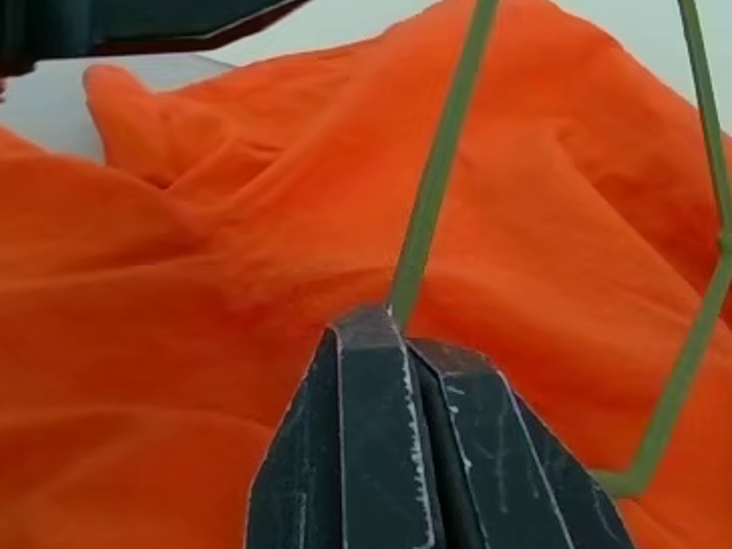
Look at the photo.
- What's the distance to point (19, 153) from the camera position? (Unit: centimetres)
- 29 centimetres
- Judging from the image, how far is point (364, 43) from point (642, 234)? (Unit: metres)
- 0.18 metres
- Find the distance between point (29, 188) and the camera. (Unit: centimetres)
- 28 centimetres
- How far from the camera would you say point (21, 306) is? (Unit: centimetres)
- 25 centimetres
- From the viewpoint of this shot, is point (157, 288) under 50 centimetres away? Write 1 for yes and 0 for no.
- 1
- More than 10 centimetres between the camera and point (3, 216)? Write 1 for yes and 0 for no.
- 1
